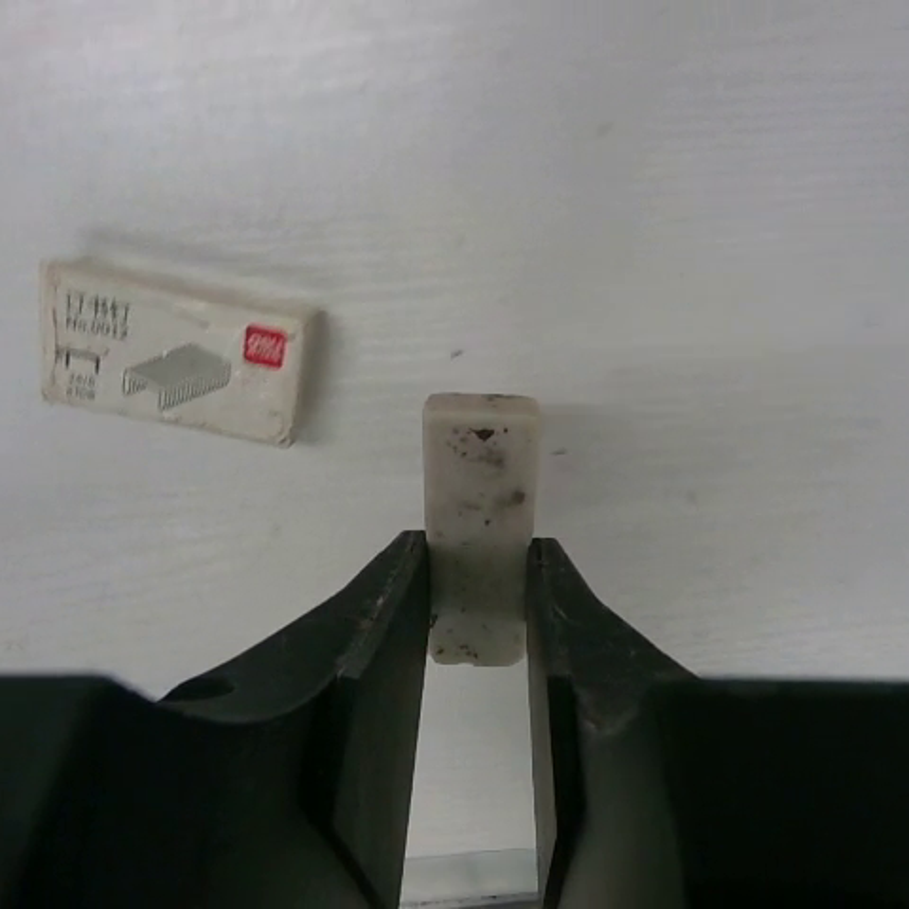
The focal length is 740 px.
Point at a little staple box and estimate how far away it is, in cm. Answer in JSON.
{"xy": [177, 351], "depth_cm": 15.4}
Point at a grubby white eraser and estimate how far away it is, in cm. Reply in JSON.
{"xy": [480, 497], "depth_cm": 12.9}
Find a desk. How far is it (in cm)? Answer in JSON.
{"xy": [815, 228], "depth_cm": 16.6}
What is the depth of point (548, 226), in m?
0.164
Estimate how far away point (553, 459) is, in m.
0.181
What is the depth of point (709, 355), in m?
0.174
